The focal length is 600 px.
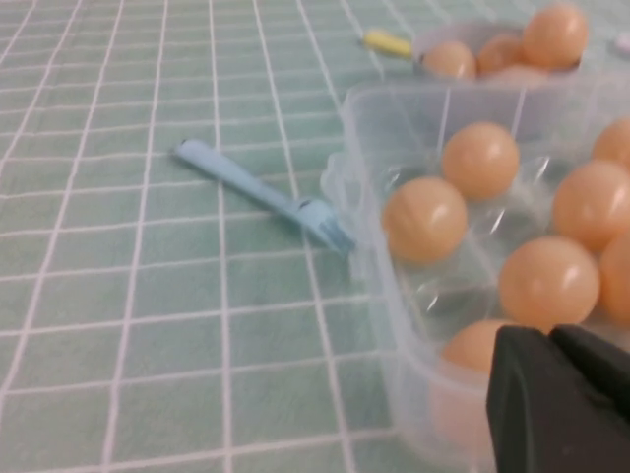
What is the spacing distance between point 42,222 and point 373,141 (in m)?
0.209

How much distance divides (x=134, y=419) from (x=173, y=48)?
0.410 m

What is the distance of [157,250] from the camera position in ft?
1.110

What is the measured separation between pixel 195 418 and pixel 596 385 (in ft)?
0.641

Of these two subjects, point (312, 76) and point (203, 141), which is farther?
point (312, 76)

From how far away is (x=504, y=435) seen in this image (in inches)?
4.22

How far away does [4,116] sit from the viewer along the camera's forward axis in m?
0.464

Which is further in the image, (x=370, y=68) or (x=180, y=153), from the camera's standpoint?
(x=370, y=68)

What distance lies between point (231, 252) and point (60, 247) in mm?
97

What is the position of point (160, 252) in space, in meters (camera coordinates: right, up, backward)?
(-0.087, -0.006, -0.337)

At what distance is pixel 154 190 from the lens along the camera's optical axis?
1.263 ft

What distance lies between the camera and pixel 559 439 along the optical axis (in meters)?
0.074

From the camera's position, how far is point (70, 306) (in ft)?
1.001

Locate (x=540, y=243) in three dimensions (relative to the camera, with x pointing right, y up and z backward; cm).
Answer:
(10.5, -0.1, -28.3)

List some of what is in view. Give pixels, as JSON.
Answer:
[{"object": "box wall", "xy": [413, 326]}]

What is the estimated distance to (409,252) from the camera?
303mm

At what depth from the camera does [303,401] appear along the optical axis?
261mm

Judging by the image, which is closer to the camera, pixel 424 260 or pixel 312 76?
pixel 424 260
